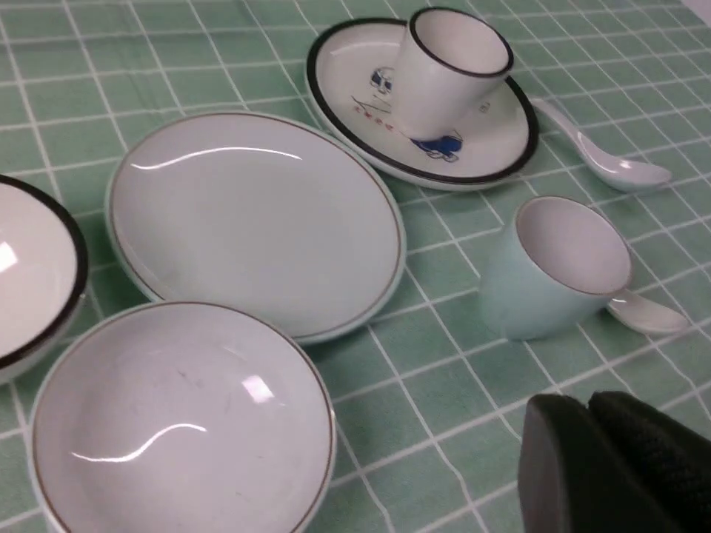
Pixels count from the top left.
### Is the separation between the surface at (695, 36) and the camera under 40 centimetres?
No

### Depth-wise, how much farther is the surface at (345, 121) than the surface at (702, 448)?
About 39.6 centimetres

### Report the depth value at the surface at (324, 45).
About 51.4 centimetres

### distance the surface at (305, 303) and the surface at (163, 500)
About 13.0 centimetres

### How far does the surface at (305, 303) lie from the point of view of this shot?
About 37.8 centimetres

